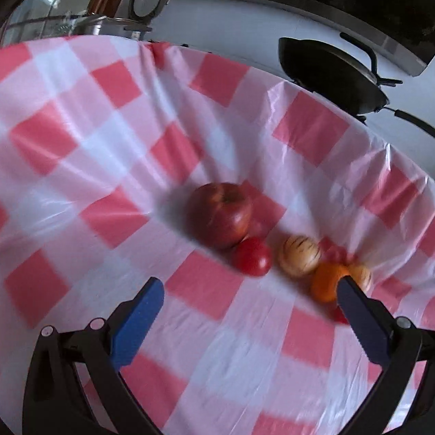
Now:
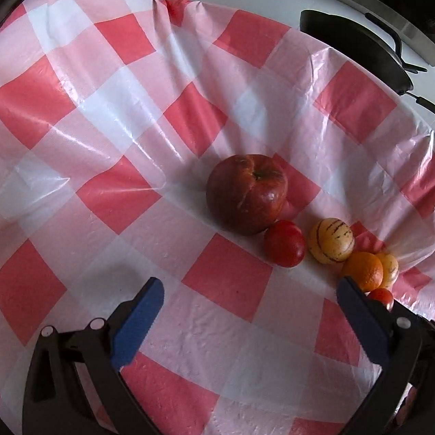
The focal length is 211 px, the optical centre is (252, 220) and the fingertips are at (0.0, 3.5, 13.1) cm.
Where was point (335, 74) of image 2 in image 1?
[290, 105]
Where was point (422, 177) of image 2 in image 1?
[382, 189]
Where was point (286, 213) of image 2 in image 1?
[258, 231]
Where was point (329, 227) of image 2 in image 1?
[294, 242]
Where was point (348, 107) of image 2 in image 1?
[305, 134]
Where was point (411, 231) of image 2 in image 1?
[379, 241]
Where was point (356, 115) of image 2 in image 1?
[312, 140]
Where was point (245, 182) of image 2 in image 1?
[213, 206]
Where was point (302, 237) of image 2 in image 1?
[266, 251]
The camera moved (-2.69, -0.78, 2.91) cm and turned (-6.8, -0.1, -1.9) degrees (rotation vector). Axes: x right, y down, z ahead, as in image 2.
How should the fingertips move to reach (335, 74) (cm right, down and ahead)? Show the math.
Same point in image 1: (290, 105)
Lens distortion: too large to triangulate
Depth by eye ≈ 13.2 cm
Right of the camera ≈ 6.8 cm
Down from the camera ≈ -12.0 cm
From the fingertips = (right, down, depth) - fingertips = (6.8, -12.0, 13.2) - (0.0, 3.5, 13.1) = (6.8, -15.5, 0.1) cm
If I closed now, would that point be between the fingertips? no
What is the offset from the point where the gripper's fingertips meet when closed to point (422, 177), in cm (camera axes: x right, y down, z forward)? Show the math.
Same point in image 1: (382, 189)
Lens distortion: too large to triangulate
Depth by eye ≈ 14.5 cm
Right of the camera ≈ 15.8 cm
Down from the camera ≈ -4.0 cm
From the fingertips = (right, down, depth) - fingertips = (15.8, -4.0, 14.5) - (0.0, 3.5, 13.1) = (15.8, -7.5, 1.4) cm
If I closed now, would that point be between the fingertips? no
